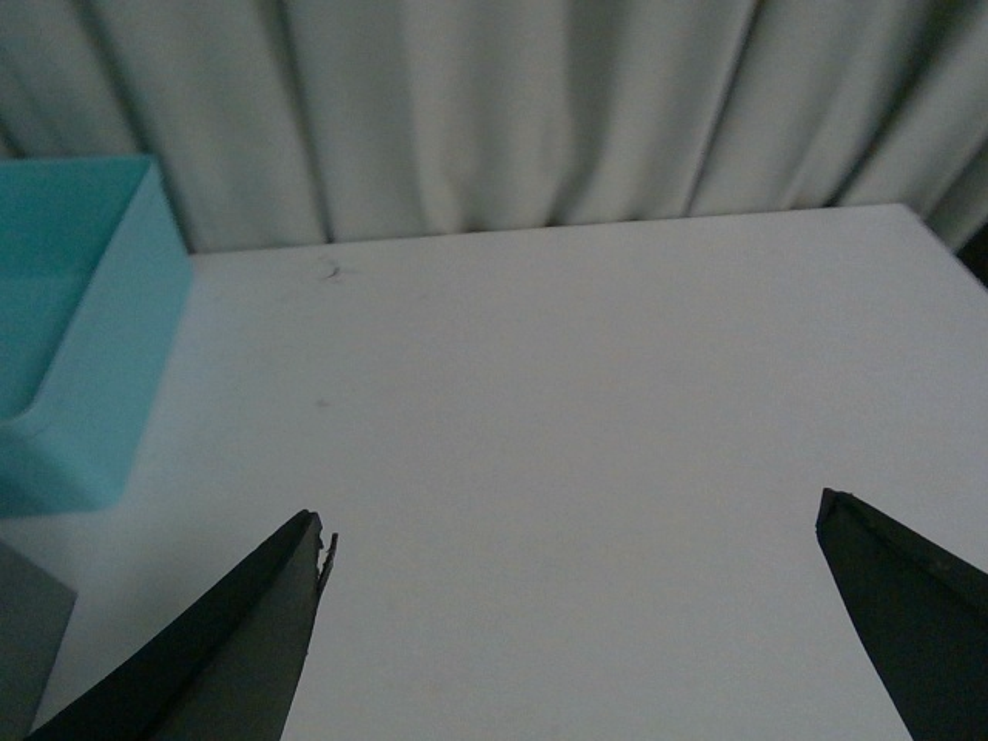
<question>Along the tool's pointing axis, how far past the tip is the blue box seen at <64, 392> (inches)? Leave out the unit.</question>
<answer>7.7</answer>
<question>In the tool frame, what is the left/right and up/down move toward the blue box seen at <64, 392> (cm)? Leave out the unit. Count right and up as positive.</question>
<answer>[-23.4, -9.6]</answer>
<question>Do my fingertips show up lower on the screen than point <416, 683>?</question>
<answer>no</answer>
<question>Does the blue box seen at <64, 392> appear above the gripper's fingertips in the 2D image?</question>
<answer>yes</answer>
